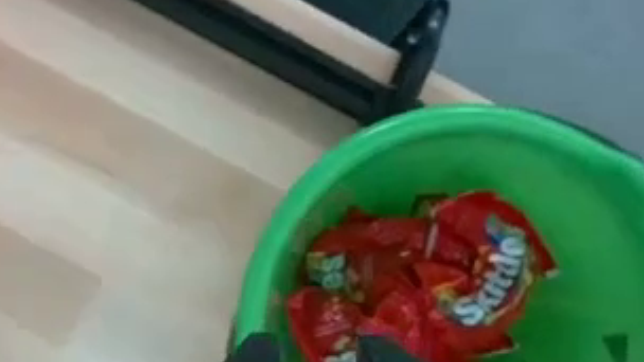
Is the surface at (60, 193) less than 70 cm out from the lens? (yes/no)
Yes
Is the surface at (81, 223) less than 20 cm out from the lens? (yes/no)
No
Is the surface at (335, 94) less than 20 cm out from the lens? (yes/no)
No
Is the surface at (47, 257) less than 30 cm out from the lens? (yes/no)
No
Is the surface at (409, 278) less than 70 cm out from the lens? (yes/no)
Yes
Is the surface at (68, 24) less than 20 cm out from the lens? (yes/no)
No
